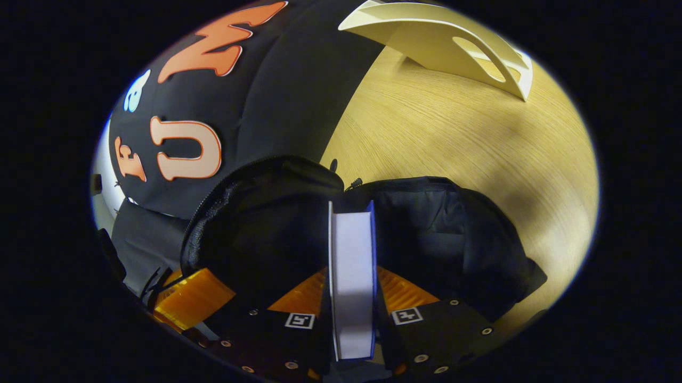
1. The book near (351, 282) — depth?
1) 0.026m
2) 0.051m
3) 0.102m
3
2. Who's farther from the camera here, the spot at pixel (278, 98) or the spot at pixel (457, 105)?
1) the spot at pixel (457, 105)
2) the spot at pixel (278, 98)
2
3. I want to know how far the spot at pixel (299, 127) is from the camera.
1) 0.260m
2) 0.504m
2
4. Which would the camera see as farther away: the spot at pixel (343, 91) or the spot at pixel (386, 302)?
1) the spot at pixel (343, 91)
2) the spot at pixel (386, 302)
1
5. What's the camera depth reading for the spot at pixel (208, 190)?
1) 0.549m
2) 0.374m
1
